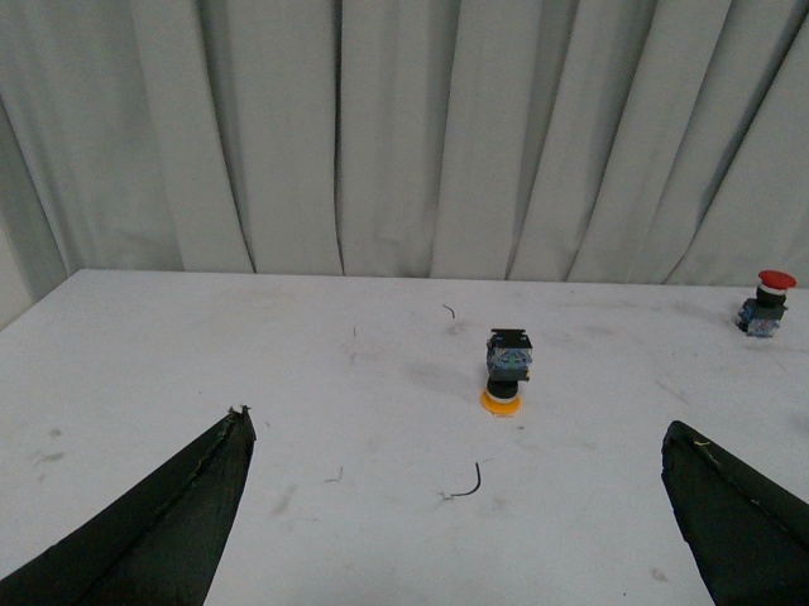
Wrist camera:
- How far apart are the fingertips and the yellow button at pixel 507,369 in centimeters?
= 35.9
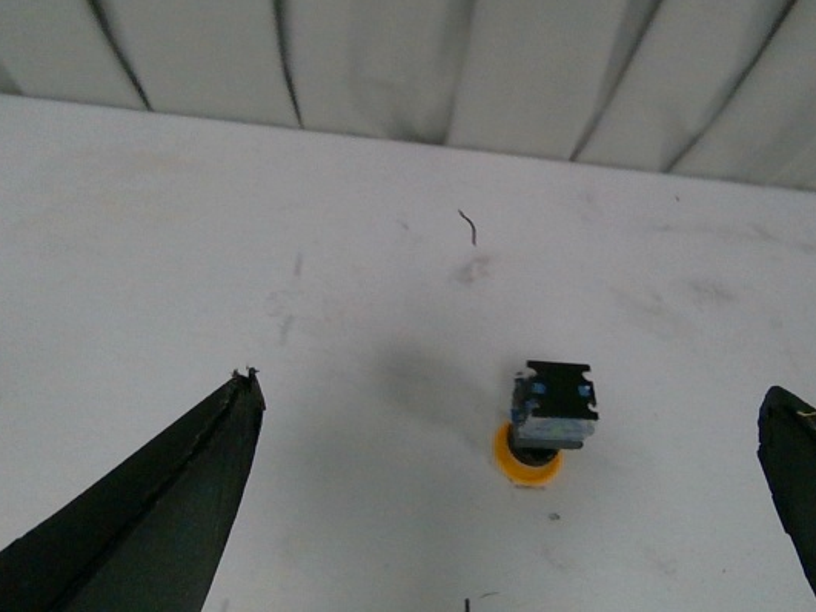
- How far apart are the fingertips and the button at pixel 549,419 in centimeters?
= 18.8
